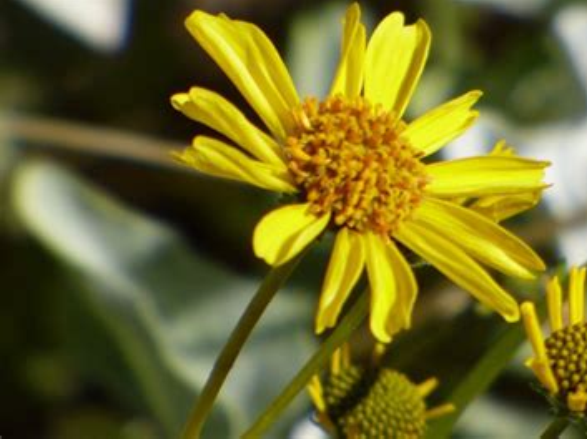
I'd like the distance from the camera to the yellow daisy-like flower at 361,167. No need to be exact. 0.18m
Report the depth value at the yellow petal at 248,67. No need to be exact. 0.17m
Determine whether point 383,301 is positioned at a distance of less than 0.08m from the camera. Nope
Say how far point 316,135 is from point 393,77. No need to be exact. 0.01m
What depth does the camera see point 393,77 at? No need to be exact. 0.18m
